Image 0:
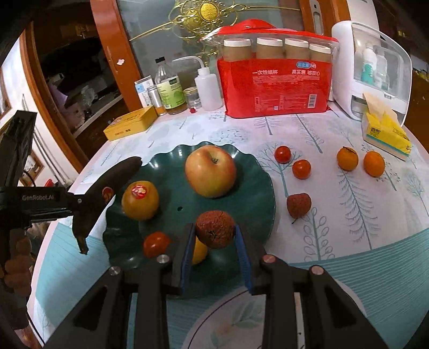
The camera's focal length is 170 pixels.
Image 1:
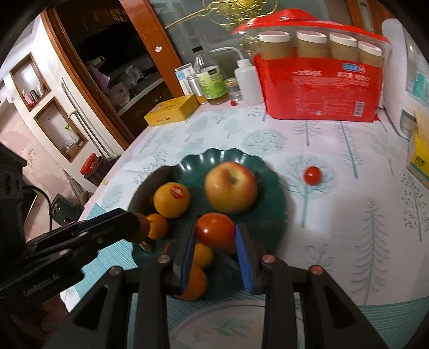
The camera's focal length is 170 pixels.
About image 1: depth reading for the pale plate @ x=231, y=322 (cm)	14
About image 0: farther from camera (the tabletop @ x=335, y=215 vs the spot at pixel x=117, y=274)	tabletop @ x=335, y=215
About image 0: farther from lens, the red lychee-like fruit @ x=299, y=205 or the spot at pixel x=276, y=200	spot at pixel x=276, y=200
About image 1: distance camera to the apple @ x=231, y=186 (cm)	19
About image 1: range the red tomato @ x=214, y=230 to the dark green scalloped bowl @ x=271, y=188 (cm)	13
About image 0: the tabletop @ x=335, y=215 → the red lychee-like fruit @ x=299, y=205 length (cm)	6
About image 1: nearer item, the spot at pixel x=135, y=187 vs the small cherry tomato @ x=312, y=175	small cherry tomato @ x=312, y=175
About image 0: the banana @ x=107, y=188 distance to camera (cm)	18
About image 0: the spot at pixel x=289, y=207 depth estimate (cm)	17
